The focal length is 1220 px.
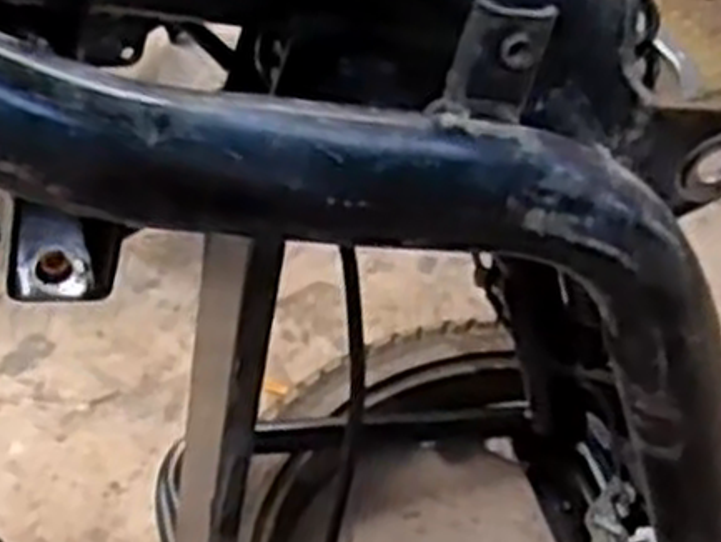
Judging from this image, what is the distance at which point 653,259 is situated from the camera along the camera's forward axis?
1.016 ft

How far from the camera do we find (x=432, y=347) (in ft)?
2.462

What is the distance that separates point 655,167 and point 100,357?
547mm

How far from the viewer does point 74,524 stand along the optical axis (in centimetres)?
74.4

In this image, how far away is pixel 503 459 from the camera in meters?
0.755

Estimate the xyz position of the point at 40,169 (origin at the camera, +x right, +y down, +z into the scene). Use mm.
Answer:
(-67, -21, 253)

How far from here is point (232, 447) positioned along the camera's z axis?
46.0cm

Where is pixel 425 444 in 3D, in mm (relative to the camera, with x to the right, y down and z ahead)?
(40, 109, 765)

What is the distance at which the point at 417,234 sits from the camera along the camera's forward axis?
0.283m

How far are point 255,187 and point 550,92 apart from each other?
0.151 m

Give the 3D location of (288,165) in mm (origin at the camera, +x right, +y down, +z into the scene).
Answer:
(-16, -22, 263)

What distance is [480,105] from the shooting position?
0.953 ft

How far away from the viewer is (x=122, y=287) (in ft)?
2.851

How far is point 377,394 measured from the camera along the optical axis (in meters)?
0.740
